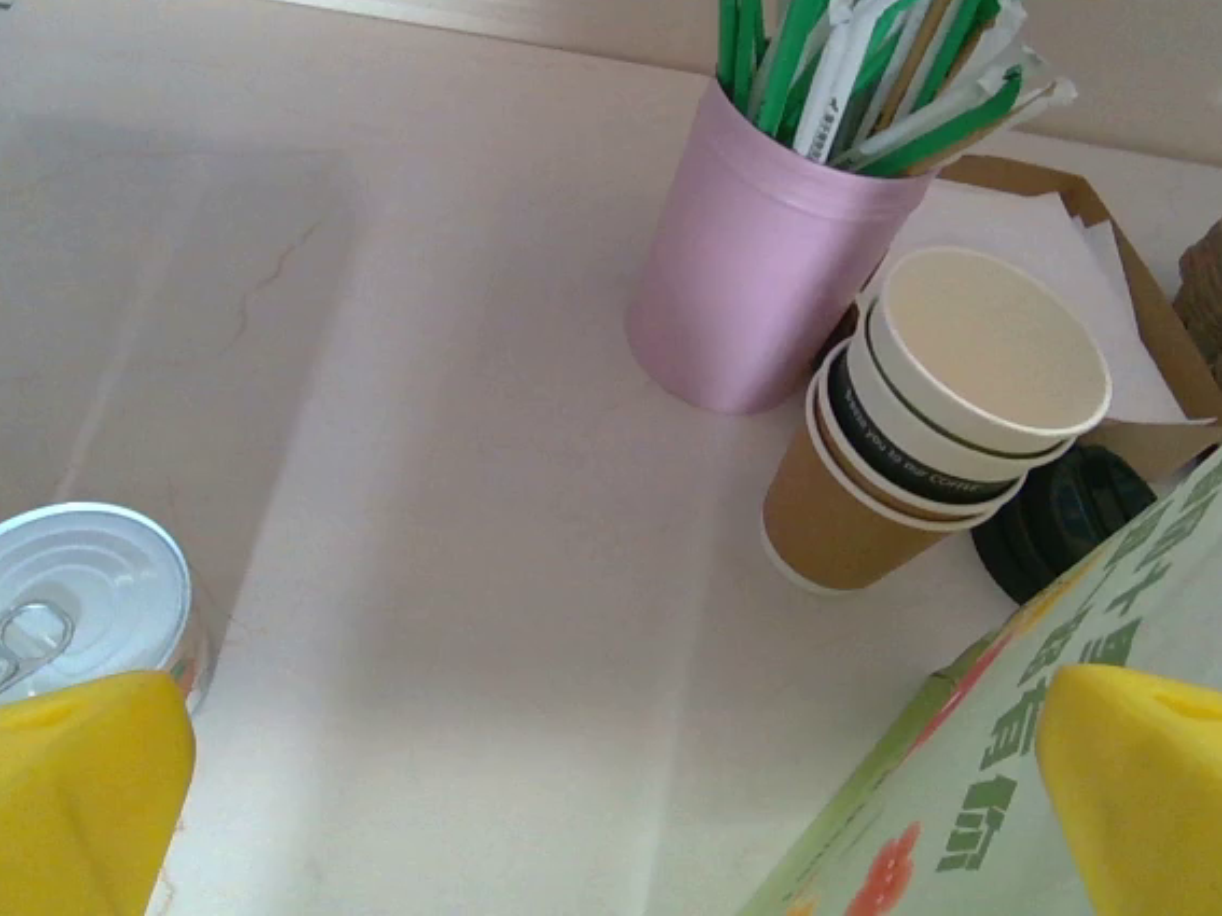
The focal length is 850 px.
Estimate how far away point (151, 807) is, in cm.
8.8
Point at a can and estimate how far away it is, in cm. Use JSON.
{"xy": [72, 593], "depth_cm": 26.6}
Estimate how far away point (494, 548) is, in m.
0.374
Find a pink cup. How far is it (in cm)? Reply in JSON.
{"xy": [772, 238], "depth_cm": 35.9}
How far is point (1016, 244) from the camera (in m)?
0.545
